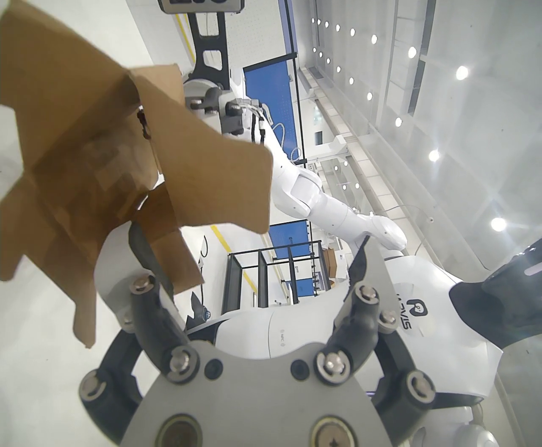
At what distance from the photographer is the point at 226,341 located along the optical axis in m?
0.582

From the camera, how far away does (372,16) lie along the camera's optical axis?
168.22 inches

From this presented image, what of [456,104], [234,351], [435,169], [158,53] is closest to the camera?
[234,351]

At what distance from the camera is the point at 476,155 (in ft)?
10.249

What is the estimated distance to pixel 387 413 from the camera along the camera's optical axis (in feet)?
0.182

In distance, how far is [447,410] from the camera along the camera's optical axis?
30.4cm

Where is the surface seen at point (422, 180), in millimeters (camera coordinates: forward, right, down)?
(4317, 3603, -1019)

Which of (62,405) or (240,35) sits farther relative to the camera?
(240,35)

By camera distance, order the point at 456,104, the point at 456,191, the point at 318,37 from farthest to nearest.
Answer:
the point at 318,37, the point at 456,191, the point at 456,104

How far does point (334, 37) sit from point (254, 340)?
8.298 metres

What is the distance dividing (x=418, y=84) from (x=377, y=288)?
18.929 feet

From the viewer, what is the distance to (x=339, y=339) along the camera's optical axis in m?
0.067

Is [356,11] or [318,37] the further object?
[318,37]

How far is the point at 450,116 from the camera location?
3.370 meters

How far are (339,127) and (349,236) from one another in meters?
6.817

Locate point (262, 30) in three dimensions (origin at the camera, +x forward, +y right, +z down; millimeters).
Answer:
(2157, 40, -2207)

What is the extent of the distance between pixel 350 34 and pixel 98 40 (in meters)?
7.427

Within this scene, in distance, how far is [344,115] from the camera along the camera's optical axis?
20.514ft

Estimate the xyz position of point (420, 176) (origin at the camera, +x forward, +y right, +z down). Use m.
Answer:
(4.353, 3.583, -1.121)

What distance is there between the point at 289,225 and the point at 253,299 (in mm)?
1678

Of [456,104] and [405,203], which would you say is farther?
[405,203]

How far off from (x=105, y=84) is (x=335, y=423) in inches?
4.91

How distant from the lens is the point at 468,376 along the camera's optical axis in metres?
0.299
